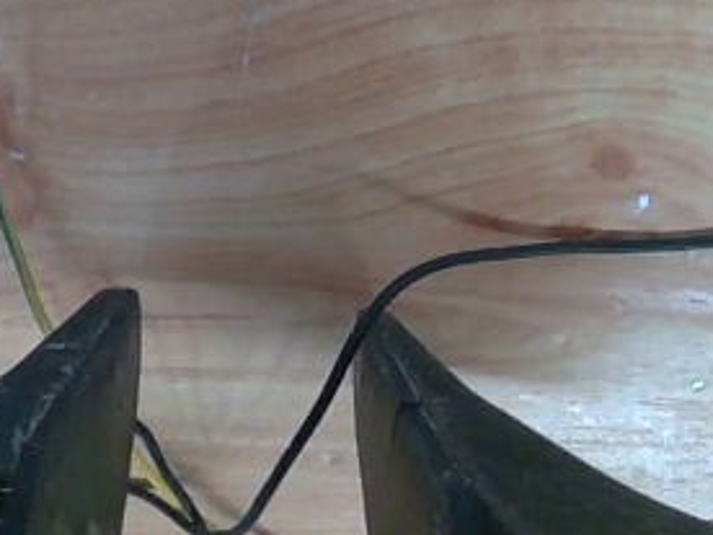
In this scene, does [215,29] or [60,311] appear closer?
[215,29]

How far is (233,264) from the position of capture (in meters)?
0.15

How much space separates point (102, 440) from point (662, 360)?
0.264 feet

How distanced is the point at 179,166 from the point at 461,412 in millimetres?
65

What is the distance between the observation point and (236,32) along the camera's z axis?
0.458ft

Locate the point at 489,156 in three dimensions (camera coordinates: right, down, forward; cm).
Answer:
(1.8, -1.6, 14.2)

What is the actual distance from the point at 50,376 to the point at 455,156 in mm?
64

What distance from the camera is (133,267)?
0.16 metres

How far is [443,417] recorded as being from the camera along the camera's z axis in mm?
101

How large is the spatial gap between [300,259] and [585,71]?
4.8 cm

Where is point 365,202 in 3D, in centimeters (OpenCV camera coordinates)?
(0.1, -0.9, 14.7)

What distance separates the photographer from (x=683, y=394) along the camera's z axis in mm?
151

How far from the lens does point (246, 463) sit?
167 millimetres

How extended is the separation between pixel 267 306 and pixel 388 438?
51 mm

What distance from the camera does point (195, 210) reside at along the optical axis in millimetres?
151

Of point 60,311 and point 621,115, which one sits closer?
point 621,115

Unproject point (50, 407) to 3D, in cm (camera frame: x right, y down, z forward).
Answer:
(-3.0, 1.4, 9.9)

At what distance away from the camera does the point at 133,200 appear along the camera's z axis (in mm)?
152

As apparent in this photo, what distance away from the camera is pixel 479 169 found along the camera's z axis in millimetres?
143
